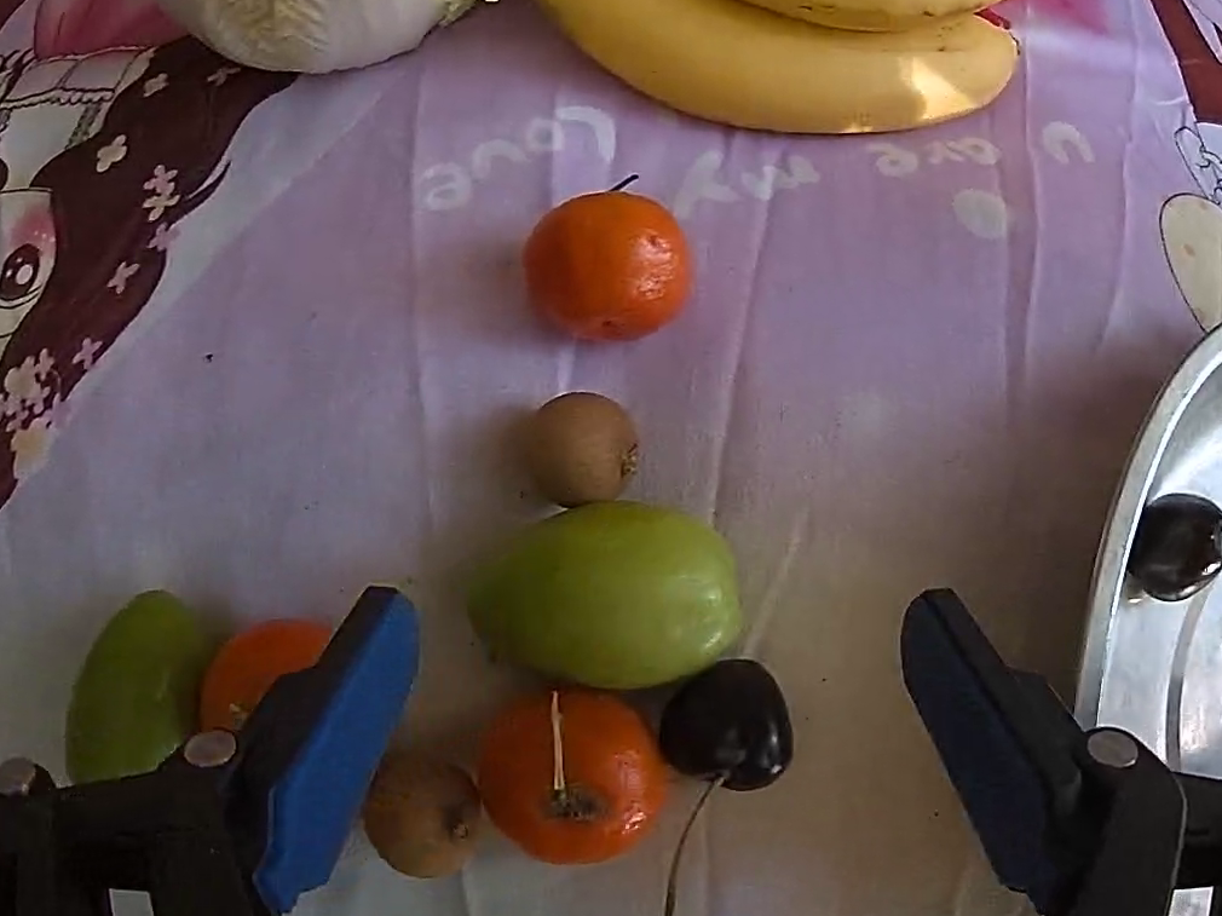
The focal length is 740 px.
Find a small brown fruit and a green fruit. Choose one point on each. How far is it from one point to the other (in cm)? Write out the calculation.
Small brown fruit: pixel (581, 441), depth ~ 15.1 cm
Green fruit: pixel (600, 594), depth ~ 13.4 cm
Difference in the image plane ~ 2.8 cm
Depth difference = 15.1 - 13.4 = 1.7 cm
Distance = sqrt(difference in the image plane**2 + depth difference**2) = sqrt(2.8**2 + 1.7**2) = 3.3 cm
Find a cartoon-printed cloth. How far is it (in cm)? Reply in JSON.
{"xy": [69, 310], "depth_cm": 16.8}
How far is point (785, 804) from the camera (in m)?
0.146
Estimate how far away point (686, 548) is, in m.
0.140
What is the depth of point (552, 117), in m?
0.195
